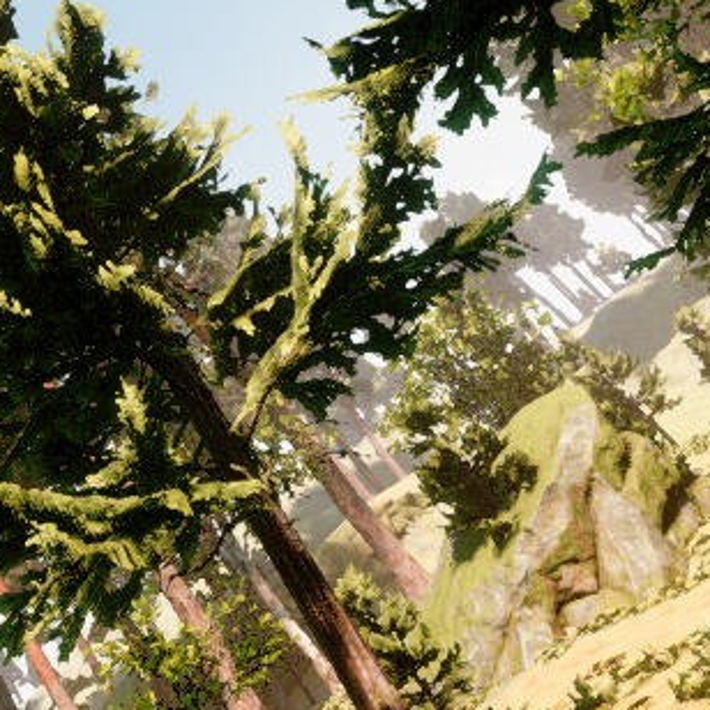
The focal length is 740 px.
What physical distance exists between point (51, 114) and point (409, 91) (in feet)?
18.1

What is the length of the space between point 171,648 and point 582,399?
43.7 ft

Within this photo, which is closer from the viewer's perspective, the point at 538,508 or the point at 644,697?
the point at 644,697

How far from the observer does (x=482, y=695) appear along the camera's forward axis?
58.5 feet

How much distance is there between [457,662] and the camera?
15163 millimetres

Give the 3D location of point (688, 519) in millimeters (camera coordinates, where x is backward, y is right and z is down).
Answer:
(-20121, 7637, 3798)

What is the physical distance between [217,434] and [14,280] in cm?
245

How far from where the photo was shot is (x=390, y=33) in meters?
4.46

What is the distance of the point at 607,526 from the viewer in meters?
19.1

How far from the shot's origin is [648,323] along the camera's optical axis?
289ft

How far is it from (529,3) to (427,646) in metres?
12.5

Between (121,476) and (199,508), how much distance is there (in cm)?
91

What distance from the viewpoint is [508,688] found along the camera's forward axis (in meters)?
17.3

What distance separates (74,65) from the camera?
305 inches

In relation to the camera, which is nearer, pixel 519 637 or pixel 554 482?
pixel 519 637

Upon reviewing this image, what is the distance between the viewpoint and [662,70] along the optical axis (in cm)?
3036

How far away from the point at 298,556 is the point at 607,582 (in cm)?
1353

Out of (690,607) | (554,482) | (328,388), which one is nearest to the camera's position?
(328,388)

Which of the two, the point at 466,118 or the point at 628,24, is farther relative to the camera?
the point at 628,24

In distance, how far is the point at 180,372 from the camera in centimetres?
693

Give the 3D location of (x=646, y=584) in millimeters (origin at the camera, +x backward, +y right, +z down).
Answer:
(-18013, 5970, 4807)

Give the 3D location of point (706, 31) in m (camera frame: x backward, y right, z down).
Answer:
(-63.44, 27.07, -26.14)

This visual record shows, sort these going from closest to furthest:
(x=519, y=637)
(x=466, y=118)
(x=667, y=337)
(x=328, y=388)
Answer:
(x=466, y=118)
(x=328, y=388)
(x=519, y=637)
(x=667, y=337)
